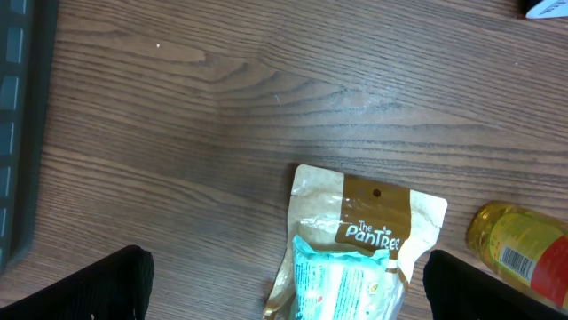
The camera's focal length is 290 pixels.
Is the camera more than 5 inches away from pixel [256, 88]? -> yep
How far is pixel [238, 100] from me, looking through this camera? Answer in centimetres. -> 26.8 centimetres
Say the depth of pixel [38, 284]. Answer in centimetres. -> 29.9 centimetres
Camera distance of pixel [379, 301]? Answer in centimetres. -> 23.2 centimetres
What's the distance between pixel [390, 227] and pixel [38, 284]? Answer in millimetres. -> 360 millimetres
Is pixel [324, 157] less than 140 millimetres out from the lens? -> nope
